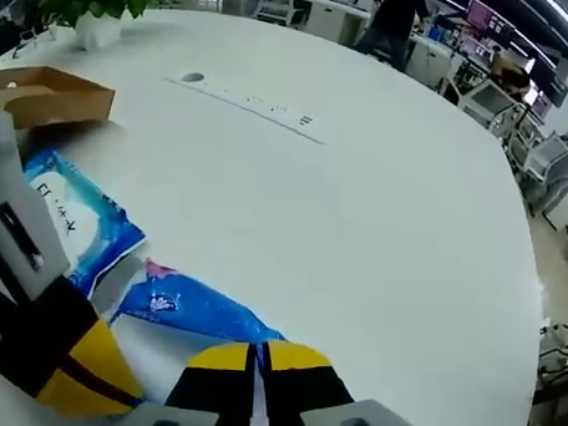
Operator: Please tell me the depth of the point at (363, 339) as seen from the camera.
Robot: roughly 18.4 cm
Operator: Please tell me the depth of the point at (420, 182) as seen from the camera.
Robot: roughly 32.9 cm
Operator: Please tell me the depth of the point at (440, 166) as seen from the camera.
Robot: roughly 37.5 cm
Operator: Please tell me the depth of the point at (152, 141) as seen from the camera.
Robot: roughly 27.2 cm
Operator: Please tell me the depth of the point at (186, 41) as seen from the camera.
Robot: roughly 52.6 cm
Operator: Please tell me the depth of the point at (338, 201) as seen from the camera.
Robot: roughly 26.9 cm
